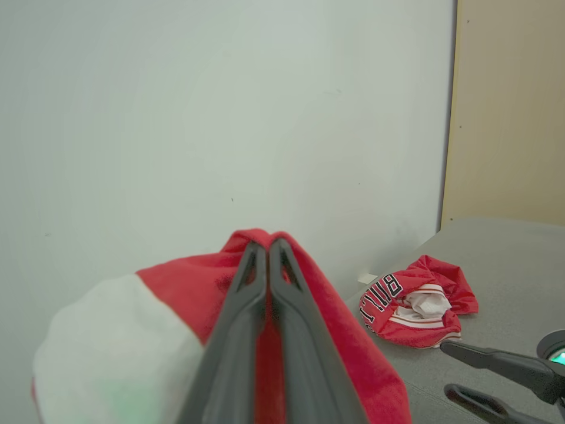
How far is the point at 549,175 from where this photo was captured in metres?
1.25

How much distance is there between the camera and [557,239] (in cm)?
88.5

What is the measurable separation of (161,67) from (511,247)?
1017 mm

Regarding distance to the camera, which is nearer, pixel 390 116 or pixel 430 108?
pixel 390 116

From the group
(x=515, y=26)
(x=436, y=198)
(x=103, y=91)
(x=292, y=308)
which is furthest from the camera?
(x=436, y=198)

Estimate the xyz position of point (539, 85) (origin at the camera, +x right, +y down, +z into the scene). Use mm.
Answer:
(1061, -524, 1218)

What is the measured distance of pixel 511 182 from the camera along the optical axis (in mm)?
1347

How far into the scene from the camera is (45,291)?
42.3cm

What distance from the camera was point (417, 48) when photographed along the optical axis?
1.22 m

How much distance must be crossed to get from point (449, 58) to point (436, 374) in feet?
5.14

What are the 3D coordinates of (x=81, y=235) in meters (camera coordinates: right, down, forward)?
(-0.341, 0.039, 0.455)

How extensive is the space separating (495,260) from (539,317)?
0.25 m

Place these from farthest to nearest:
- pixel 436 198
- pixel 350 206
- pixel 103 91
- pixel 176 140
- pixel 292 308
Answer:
pixel 436 198
pixel 350 206
pixel 176 140
pixel 103 91
pixel 292 308

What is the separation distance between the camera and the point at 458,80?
141.3cm

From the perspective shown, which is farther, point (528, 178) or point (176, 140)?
point (528, 178)

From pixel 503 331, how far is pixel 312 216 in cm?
51.9

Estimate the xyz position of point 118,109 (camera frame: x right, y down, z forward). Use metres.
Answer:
(-0.283, -0.178, 0.475)

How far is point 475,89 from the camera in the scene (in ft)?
4.51

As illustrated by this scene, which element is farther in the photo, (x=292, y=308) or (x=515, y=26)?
(x=515, y=26)

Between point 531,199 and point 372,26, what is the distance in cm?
103.6

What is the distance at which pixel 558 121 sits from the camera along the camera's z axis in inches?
47.34

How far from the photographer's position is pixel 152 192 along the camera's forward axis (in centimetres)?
53.4

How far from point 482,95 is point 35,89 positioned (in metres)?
1.64
